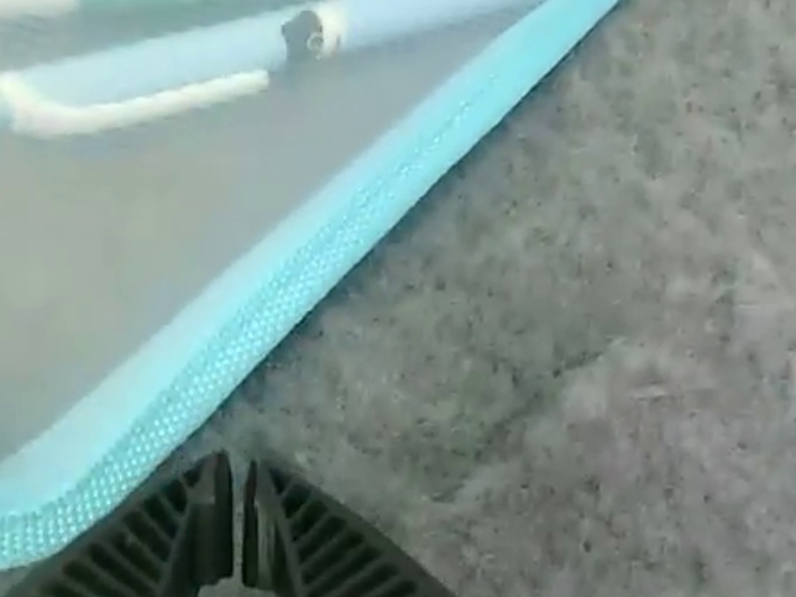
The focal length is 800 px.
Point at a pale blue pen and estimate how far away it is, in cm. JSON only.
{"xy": [192, 68], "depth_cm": 15.4}
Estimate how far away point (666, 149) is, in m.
0.190
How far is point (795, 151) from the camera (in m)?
0.200
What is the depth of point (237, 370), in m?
0.141
